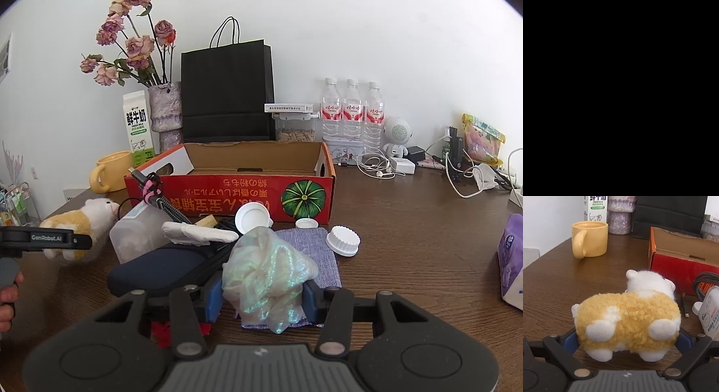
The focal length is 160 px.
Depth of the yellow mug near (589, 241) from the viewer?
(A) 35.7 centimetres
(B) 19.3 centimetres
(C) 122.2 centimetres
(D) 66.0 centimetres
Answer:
A
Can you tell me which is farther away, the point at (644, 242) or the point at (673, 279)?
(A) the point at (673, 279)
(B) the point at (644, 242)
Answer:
B
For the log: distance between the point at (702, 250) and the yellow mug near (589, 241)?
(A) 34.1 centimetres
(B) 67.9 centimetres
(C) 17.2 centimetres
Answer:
A
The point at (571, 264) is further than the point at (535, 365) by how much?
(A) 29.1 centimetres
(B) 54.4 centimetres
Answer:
A
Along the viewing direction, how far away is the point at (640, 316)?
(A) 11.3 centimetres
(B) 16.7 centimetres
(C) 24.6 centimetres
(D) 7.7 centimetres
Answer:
A
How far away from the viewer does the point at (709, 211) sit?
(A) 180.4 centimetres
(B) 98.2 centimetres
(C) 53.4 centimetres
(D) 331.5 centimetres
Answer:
C
